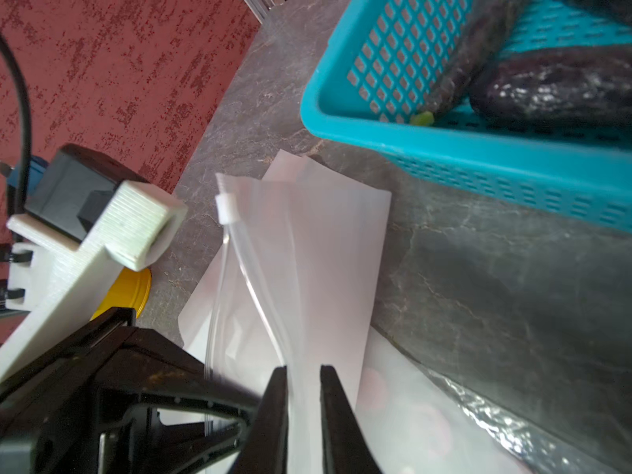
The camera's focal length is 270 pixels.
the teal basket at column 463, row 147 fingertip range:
0.102 meters
